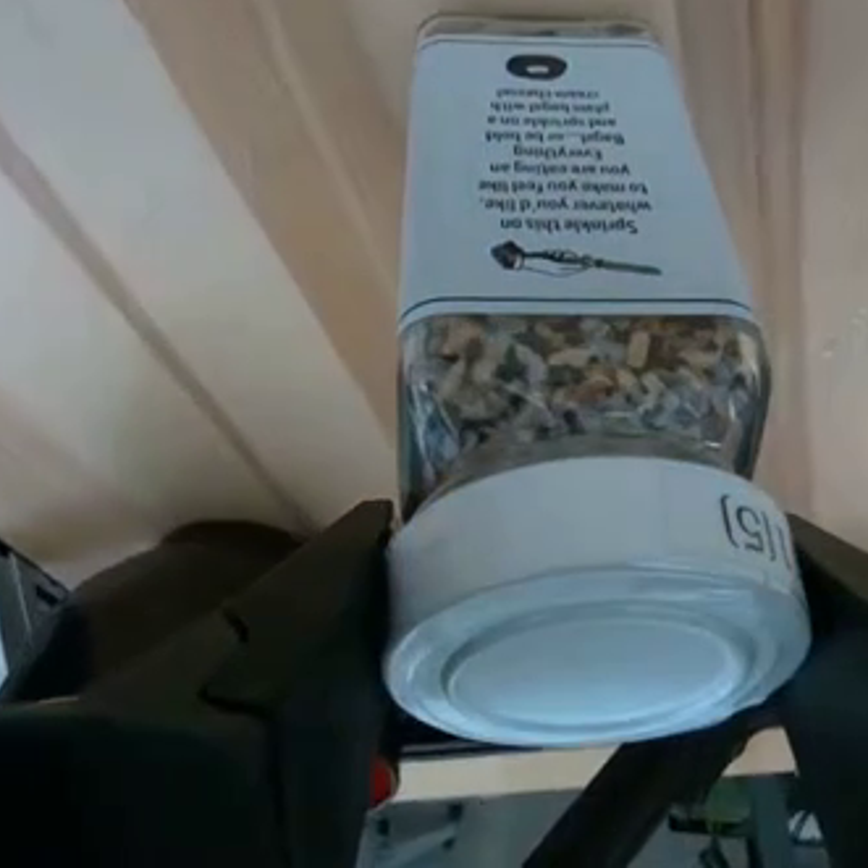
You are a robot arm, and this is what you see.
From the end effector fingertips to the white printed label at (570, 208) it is 4 cm.
